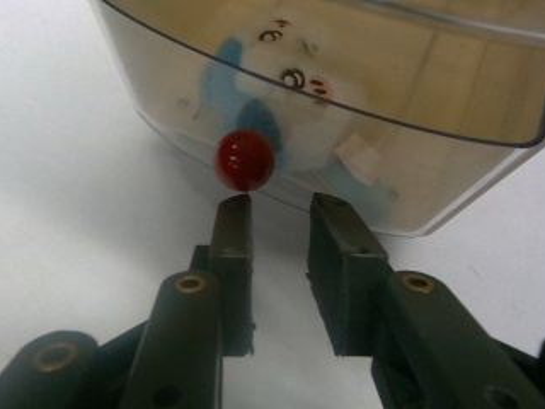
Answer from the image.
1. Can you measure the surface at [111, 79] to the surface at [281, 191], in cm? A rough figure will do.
Estimated: 11 cm.
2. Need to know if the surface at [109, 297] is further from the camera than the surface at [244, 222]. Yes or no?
yes
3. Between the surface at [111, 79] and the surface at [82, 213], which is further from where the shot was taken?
The surface at [111, 79] is the more distant one.
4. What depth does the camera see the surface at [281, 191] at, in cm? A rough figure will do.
It's 16 cm away.
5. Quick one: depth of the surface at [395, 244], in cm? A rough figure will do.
16 cm from the camera.
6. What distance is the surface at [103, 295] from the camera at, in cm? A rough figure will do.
Somewhere near 14 cm.
